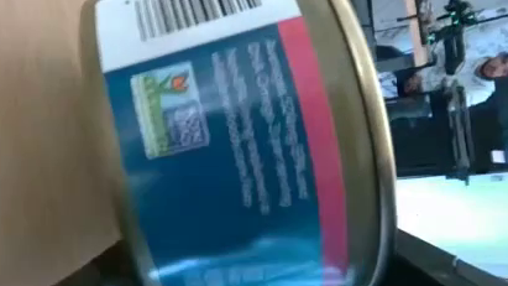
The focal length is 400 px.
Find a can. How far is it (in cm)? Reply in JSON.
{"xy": [228, 66], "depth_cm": 6.8}
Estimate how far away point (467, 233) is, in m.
3.487
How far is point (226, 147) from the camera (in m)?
0.066
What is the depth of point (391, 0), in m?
2.400
